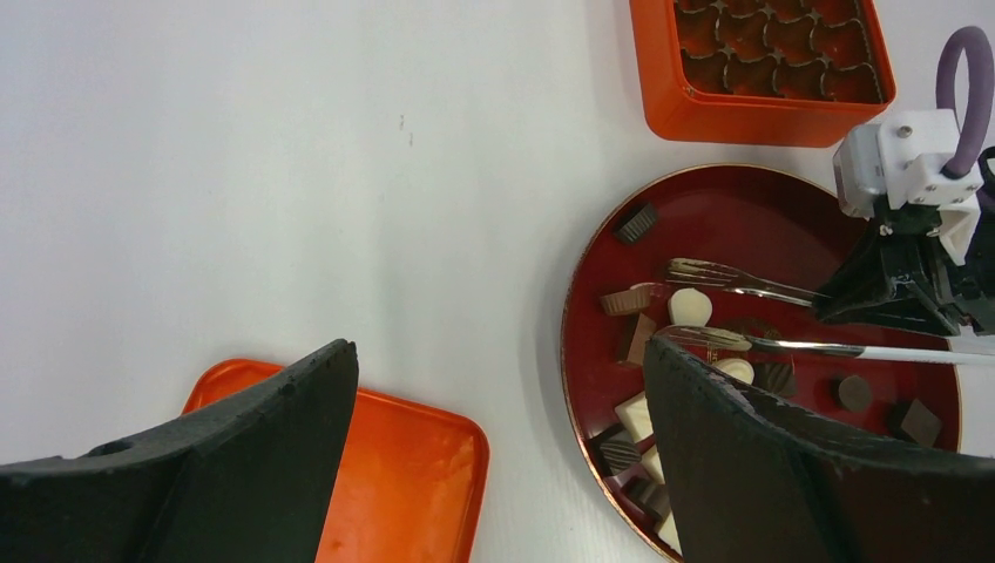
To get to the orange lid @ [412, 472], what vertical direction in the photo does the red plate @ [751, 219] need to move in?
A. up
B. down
B.
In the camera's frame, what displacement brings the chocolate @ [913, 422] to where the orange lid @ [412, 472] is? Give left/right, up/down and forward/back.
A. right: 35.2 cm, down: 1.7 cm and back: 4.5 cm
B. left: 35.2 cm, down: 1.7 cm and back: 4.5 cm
B.
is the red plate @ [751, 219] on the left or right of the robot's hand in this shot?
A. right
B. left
A.
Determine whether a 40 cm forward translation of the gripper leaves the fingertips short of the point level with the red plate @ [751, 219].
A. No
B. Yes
A.
